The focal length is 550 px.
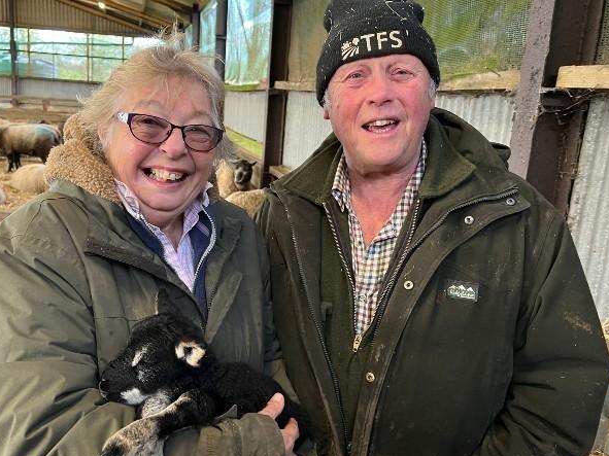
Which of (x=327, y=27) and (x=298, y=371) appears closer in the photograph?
(x=298, y=371)

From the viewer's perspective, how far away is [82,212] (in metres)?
1.67

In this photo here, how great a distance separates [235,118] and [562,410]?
1386cm

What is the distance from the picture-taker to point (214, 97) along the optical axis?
82.8 inches

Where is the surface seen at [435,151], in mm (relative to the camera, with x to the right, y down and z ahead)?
(486, -285, 2088)

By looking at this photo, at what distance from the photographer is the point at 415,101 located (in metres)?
2.06

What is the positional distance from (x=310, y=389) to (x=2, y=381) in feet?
3.47

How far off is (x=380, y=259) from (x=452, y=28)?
3.85 metres

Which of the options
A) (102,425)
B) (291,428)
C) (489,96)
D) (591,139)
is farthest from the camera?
(489,96)

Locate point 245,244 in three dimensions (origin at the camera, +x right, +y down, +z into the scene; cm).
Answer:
(-22, 6, 204)

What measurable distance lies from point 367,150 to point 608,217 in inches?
79.6

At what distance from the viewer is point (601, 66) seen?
313 centimetres

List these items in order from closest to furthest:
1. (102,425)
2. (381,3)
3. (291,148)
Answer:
(102,425) → (381,3) → (291,148)

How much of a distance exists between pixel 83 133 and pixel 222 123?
0.52 m

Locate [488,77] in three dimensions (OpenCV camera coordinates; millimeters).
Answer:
(1396, -1146, 4283)

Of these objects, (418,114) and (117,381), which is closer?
(117,381)

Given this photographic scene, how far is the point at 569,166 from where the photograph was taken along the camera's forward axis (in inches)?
140

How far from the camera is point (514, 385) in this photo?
6.48 feet

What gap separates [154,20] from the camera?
28.5 m

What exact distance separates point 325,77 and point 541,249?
42.0 inches

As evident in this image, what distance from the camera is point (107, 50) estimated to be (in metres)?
33.5

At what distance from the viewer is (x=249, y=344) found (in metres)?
1.96
